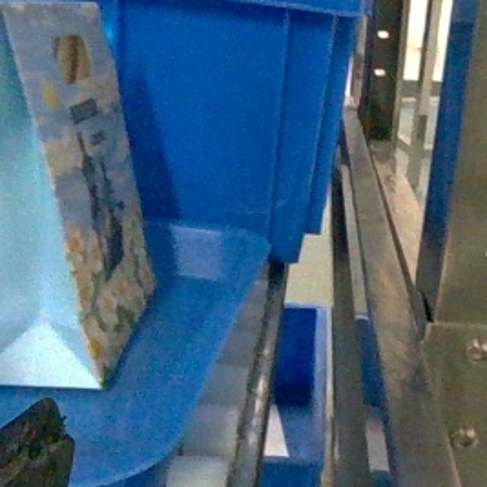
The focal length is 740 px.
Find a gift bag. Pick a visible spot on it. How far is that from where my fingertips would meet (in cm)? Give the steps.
Where the fingertips would meet: pixel (372, 422), depth ≈ 10.1 cm
Gift bag: pixel (59, 261), depth ≈ 28.8 cm
Ahead = object depth - fingertip depth = 28.8 - 10.1 = 18.7 cm
Right of the fingertips ≈ -10.6 cm
Down from the fingertips ≈ -2.1 cm
Total distance = sqrt(ahead^2 + right^2 + down^2) = sqrt(18.7^2 + (-10.6)^2 + (-2.1)^2) = 21.6 cm
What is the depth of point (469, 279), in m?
0.301
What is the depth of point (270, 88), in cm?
42.5
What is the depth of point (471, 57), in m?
0.258
